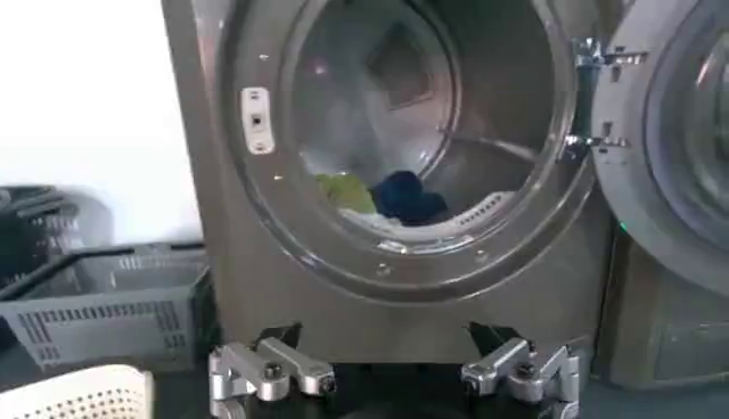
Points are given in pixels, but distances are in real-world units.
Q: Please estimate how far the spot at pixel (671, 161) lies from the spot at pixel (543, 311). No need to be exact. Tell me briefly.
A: 2 inches or so.
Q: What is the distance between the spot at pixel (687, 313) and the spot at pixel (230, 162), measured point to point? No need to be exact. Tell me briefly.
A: Roughly 5 inches.
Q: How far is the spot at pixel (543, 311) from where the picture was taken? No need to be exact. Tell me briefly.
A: Looks like 4 inches.
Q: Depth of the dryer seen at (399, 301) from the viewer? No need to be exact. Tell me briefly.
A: Somewhere near 3 inches.
